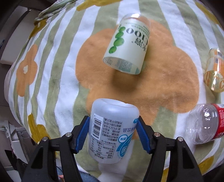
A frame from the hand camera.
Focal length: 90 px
Identify the one closer to the camera: the striped blanket at (67, 59) or the green-label cup at (128, 47).

The green-label cup.

Give me the range from the camera to the spot at pixel (156, 125). (in centimetres)

13 centimeters from the camera.

depth of the white cup at (112, 131)
(in centimetres)

8 centimeters, roughly.

Please report the distance between the lens and the spot at pixel (111, 82). (in centimetres)

16 centimeters from the camera.

in the picture how much farther away the spot at pixel (48, 47) is than the spot at pixel (57, 97)
(in centimetres)

By about 6 centimeters.

Camera-to-spot at pixel (179, 108) range? (in centimetres)

Somewhere near 11 centimeters.

